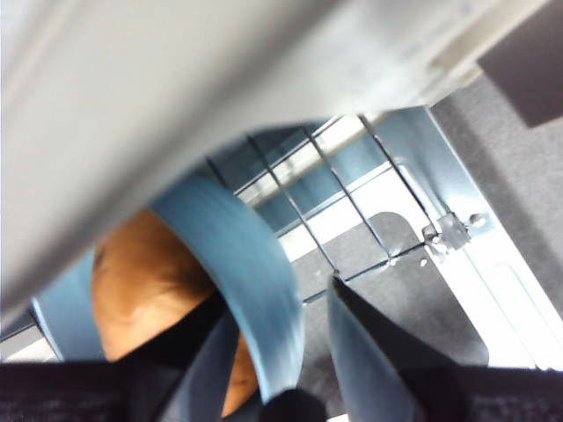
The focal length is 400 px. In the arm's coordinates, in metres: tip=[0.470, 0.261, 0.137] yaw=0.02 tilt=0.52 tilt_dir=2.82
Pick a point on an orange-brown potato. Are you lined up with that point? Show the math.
Orange-brown potato: at (149, 280)
Spot straight below the gripper: (288, 286)
Offset right in the picture: about -0.034 m
Offset up in the picture: about 0.005 m
Picture right, in the arm's axes = (cos(yaw), sin(yaw)) = (cos(0.02), sin(0.02)) = (1.000, 0.020)
Picture up, in the arm's axes = (-sin(yaw), cos(yaw)) = (-0.020, 1.000)
Move = offset right * picture right + offset up * picture up = -0.034 * (1.000, 0.020) + 0.005 * (-0.020, 1.000) = (-0.034, 0.004) m
New position = tip + move = (0.470, 0.261) + (-0.034, 0.004) = (0.436, 0.265) m
Length of the move = sqrt((-0.034)^2 + 0.004^2) = 0.034 m
Lined up (within 0.02 m)? 0.034 >= 0.02, so no
